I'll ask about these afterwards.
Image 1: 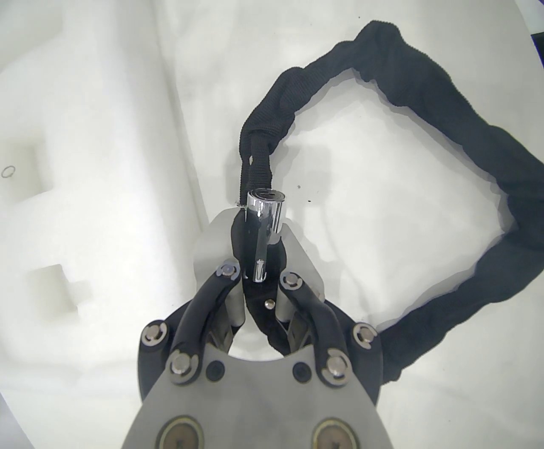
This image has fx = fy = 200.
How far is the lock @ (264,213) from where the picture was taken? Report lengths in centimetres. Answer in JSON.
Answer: {"estimate_cm": 9.9}
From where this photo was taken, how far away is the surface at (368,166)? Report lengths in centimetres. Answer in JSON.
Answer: {"estimate_cm": 13.5}
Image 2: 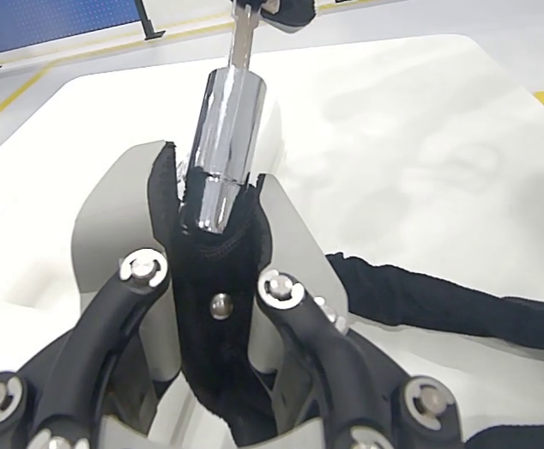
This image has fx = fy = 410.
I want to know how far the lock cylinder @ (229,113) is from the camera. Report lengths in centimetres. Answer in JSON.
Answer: {"estimate_cm": 11.4}
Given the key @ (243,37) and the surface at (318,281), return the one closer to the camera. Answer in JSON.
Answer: {"estimate": "surface at (318,281)"}
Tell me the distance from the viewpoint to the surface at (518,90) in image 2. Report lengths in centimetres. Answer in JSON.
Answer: {"estimate_cm": 43.7}
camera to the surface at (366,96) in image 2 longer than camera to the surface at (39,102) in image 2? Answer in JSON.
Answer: {"estimate": false}
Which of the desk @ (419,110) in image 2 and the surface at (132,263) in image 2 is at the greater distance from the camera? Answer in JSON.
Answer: {"estimate": "desk @ (419,110) in image 2"}
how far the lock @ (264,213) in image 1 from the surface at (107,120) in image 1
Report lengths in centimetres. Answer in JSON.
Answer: {"estimate_cm": 11.1}
